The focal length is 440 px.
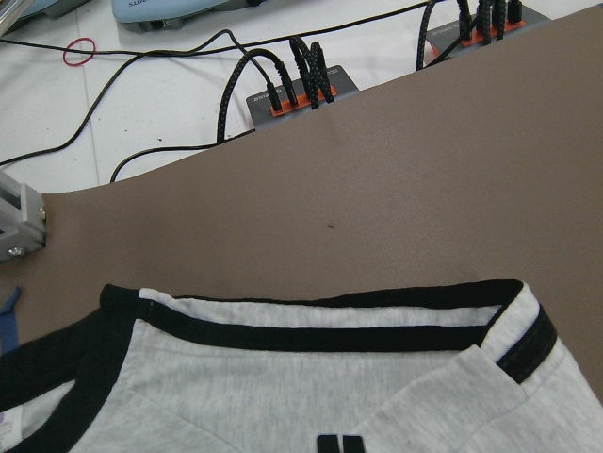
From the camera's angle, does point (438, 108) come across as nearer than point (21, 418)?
No

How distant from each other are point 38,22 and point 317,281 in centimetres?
52.4

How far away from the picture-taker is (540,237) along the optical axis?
0.221m

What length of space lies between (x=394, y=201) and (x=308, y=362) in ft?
0.322

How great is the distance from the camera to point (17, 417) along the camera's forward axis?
216 millimetres

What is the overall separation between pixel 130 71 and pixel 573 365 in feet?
1.542

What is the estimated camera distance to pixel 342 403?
0.648 feet

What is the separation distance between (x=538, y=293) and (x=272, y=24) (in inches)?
15.14

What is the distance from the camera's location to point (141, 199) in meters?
0.265

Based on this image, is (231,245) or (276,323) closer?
(276,323)

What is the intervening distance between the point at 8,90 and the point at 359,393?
0.509 meters

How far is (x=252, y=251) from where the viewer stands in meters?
0.240

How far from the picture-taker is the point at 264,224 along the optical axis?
9.71 inches

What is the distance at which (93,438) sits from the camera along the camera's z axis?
20.7cm

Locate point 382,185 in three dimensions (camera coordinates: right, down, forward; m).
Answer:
(0.045, -0.022, 0.247)

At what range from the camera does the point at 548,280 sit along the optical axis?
0.692ft

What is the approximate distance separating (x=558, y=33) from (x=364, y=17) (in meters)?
0.220

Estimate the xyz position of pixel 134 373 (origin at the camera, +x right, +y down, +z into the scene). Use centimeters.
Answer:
(-8.4, 7.3, 21.6)

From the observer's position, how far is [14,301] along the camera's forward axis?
9.61 inches

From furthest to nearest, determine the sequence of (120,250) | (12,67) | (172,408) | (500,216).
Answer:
1. (12,67)
2. (120,250)
3. (500,216)
4. (172,408)

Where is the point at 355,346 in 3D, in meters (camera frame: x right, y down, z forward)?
(0.025, 0.057, 0.206)

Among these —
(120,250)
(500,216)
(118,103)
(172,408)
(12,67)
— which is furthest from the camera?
(12,67)
